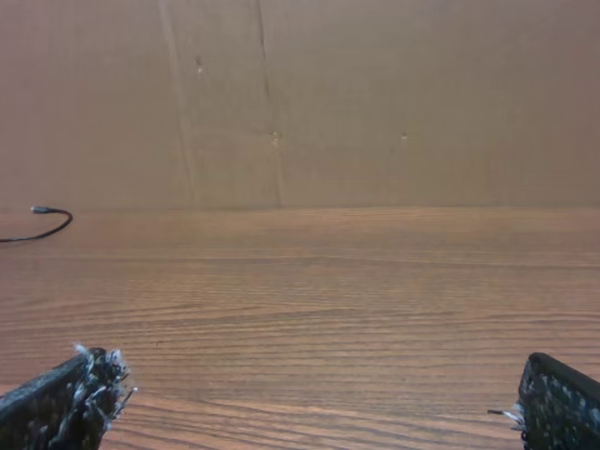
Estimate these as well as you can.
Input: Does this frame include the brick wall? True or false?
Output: false
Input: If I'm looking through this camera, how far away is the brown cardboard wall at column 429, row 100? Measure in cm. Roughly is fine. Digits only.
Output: 55
